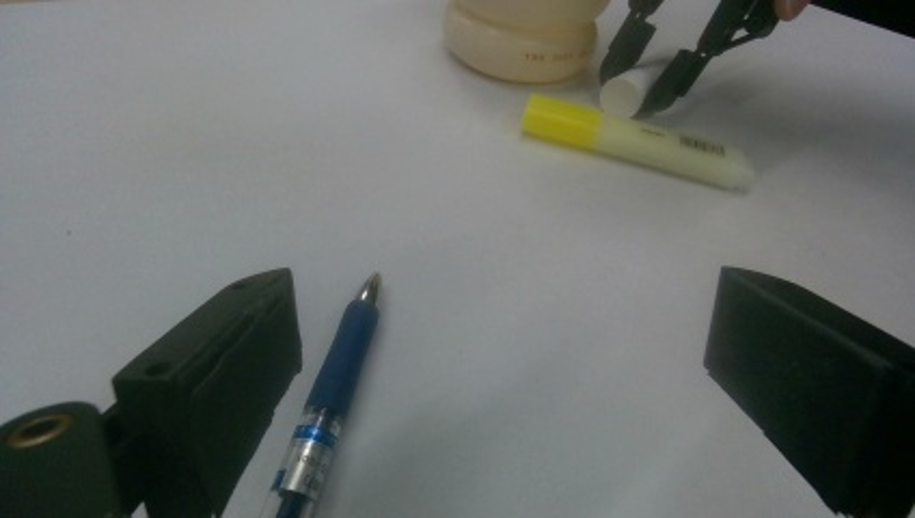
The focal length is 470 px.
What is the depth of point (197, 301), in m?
0.162
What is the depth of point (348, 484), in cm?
12.7
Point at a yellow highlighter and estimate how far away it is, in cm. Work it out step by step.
Location: (572, 124)
Opposite edges: (524, 111), (751, 173)
Apparent size = sqrt((751 - 524)^2 + (173 - 111)^2) = 235 px
True size: about 11.9 cm
Distance = focal length * true size / apparent size = 470 * 11.9 / 235 = 23.8 cm
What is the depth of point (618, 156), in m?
0.249
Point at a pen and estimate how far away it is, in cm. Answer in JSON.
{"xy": [296, 486], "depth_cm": 11.6}
